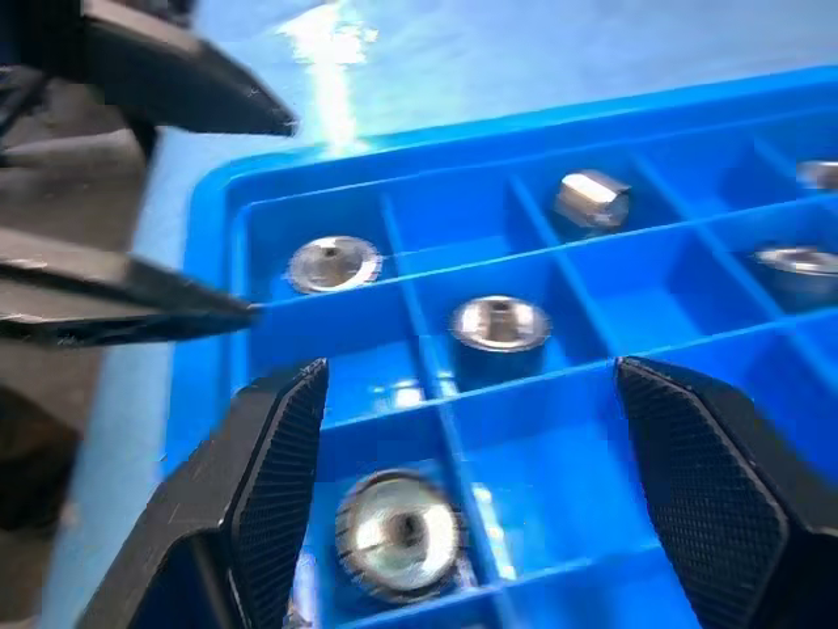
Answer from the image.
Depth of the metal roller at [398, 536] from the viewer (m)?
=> 0.142 metres.
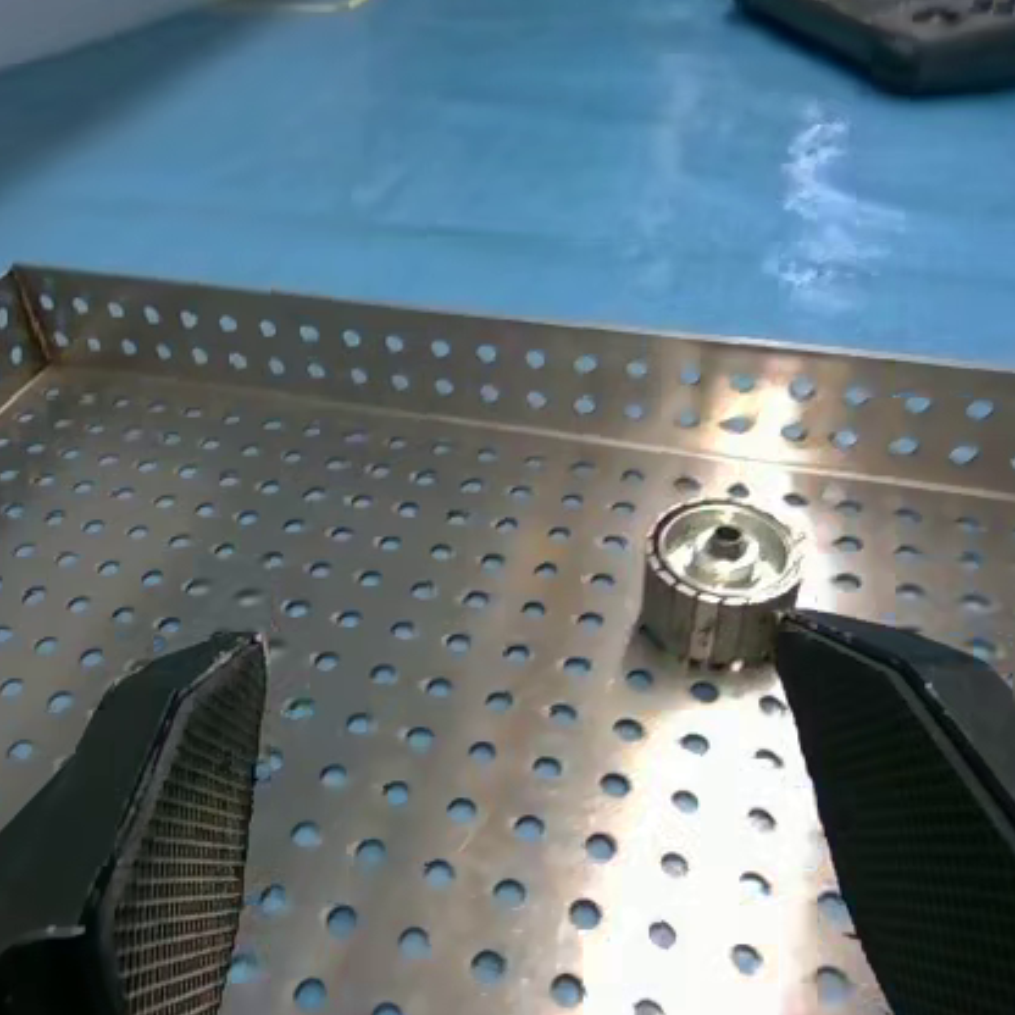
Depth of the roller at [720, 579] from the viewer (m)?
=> 0.213 metres.
